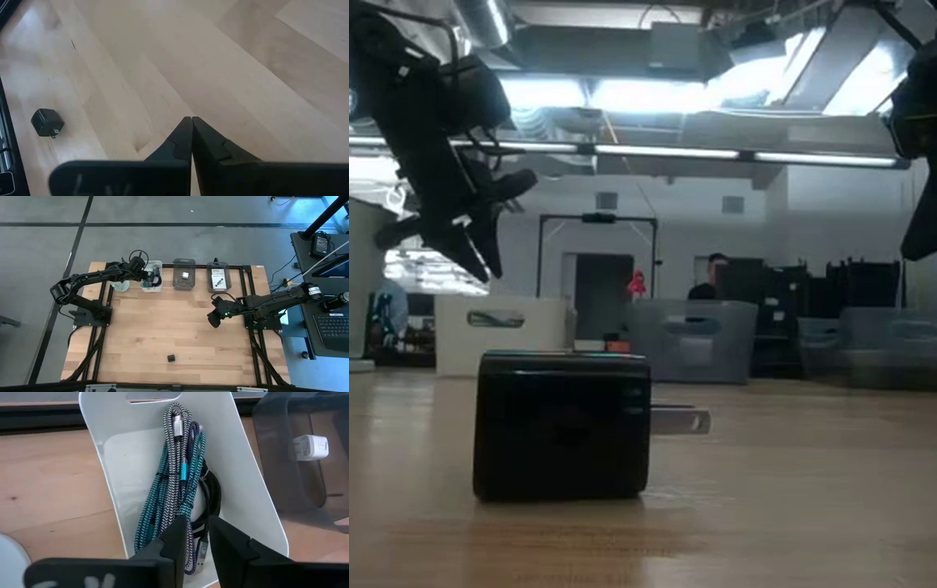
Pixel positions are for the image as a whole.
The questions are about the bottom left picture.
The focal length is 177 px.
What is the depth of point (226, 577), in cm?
7.4
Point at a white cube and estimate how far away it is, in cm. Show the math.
Position in the image: (311, 446)
Opposite edges: (310, 434), (312, 459)
Size in pixels = √((312 − 310)² + (459 − 434)²) = 25 px
Physical size ≈ 3.5 cm
Distance = focal length × physical size ÷ size in pixels = 177 × 3.5 ÷ 25 = 24.8 cm
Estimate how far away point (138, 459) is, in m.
0.200
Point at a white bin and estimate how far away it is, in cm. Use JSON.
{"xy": [243, 473], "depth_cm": 18.1}
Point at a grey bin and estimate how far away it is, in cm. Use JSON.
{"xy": [283, 452], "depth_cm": 22.1}
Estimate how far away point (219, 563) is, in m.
0.083
